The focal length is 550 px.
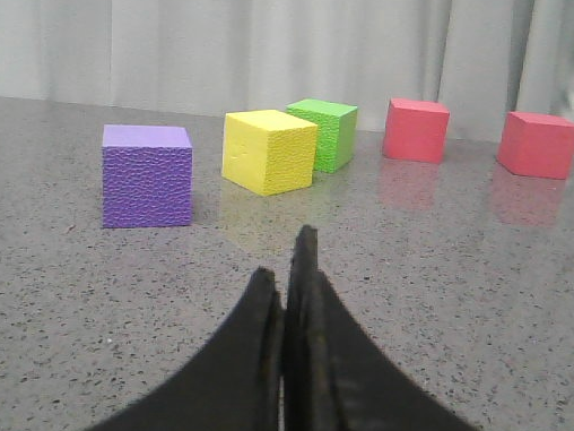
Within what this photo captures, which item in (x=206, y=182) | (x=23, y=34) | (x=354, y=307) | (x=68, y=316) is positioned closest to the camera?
(x=68, y=316)

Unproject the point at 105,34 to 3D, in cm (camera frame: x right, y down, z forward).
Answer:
(-23.6, -23.6, 71.7)

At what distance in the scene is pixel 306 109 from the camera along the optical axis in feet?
1.82

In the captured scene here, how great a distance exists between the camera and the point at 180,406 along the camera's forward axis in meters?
0.07

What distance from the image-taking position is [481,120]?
76.1 cm

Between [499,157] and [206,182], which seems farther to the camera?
[499,157]

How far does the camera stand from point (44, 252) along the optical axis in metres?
0.35

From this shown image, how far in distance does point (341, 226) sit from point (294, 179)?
8.4 centimetres

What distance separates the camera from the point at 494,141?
0.77 m

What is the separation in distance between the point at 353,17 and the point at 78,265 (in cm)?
51.2

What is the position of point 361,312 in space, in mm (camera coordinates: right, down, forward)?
(43, 56, 322)

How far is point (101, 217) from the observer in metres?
0.41

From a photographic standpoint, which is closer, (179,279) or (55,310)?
(55,310)

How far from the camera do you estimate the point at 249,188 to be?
1.624 feet

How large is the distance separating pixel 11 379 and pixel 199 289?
0.362 ft

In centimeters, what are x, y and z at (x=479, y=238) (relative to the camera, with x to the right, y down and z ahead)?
(15.4, 1.8, 44.3)

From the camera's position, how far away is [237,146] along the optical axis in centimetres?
49.5

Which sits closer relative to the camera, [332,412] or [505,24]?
[332,412]

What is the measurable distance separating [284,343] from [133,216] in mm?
304

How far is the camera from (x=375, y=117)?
2.500 feet

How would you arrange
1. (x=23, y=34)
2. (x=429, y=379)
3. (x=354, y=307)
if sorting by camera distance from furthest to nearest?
(x=23, y=34) → (x=354, y=307) → (x=429, y=379)

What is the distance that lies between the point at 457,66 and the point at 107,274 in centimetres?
56.2
